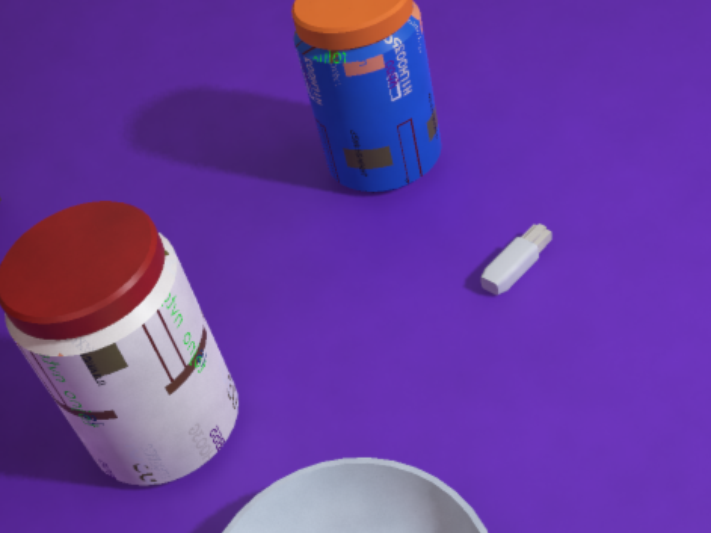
The depth of the plug at (x=515, y=260) is 53.8 centimeters.
The depth of the spot at pixel (x=187, y=82) is 75.9 centimeters.
The depth of the spot at pixel (x=198, y=254) is 61.1 centimeters.
The depth of the spot at pixel (x=489, y=281) is 53.4 centimeters.
